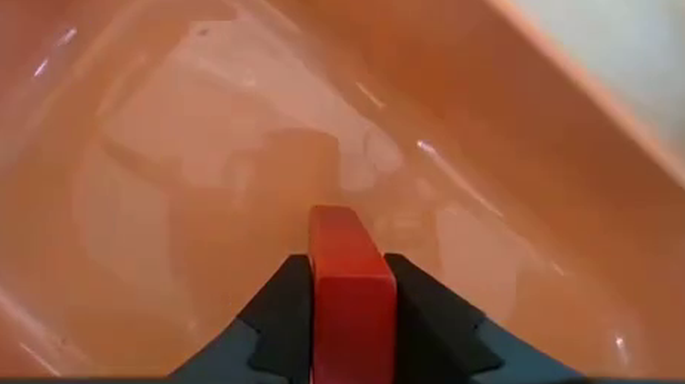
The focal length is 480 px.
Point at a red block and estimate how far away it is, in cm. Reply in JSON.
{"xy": [356, 295], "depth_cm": 8.1}
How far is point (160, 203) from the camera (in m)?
0.154
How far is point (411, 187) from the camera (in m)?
0.154
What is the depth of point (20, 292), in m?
0.156
